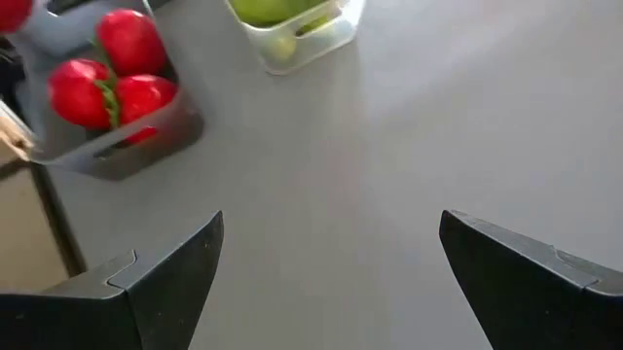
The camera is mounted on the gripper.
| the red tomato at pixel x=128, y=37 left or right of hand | left |
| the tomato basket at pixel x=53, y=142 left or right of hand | left |
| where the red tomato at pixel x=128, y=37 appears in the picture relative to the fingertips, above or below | above |
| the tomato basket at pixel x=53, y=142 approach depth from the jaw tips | 21 centimetres |
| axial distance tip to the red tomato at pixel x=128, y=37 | 25 centimetres |
